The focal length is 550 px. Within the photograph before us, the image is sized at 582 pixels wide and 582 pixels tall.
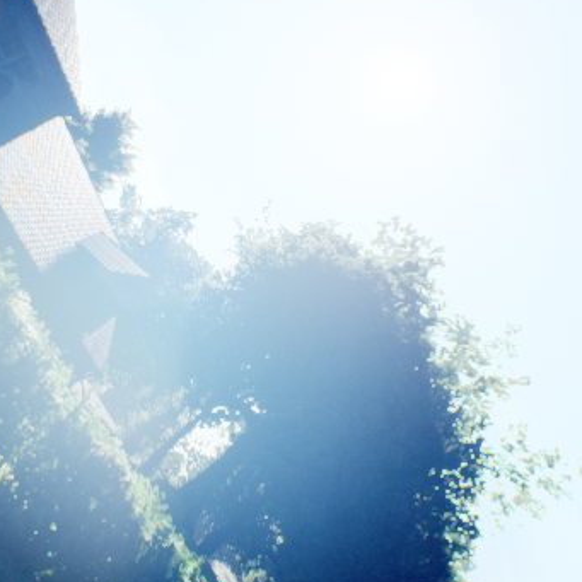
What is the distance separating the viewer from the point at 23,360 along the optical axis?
291 inches

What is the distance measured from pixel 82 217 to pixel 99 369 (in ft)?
20.4

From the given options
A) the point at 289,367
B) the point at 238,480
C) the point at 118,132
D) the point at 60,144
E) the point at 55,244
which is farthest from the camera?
the point at 238,480

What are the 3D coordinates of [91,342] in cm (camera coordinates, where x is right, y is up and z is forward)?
(-792, -196, 2089)

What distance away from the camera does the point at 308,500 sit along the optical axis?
49.0 m

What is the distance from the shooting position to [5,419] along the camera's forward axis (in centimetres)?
772

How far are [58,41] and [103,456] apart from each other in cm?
1174

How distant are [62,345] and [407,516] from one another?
37.9 m

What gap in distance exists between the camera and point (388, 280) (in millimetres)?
46185

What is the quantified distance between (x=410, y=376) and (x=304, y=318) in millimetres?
10358

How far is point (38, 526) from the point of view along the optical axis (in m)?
8.99

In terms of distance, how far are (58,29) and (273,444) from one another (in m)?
40.8

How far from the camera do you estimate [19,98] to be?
14.3 meters

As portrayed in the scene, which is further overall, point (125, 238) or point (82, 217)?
point (125, 238)

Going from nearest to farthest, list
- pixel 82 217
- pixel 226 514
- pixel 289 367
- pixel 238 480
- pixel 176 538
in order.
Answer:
1. pixel 176 538
2. pixel 82 217
3. pixel 289 367
4. pixel 226 514
5. pixel 238 480

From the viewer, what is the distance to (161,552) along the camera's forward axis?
12.1m

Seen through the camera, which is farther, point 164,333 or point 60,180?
point 164,333

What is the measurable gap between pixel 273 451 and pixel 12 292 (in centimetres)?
4520

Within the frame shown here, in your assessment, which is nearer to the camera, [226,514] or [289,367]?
[289,367]

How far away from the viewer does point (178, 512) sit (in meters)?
36.4

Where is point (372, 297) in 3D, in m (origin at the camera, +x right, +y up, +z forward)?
(5.90, -0.21, 44.12)

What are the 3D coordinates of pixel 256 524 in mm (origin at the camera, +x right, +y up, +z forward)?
(-3912, -22278, 56656)

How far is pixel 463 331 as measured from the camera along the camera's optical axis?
4972 cm
